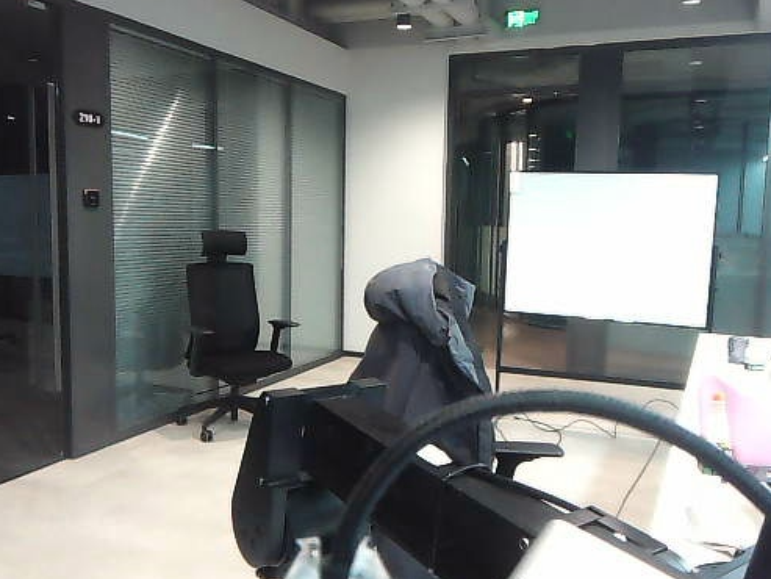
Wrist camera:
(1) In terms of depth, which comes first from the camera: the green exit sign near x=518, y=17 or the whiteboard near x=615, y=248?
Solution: whiteboard
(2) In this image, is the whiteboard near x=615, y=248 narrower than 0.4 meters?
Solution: no
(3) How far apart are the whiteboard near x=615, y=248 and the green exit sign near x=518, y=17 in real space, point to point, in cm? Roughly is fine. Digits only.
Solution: 221
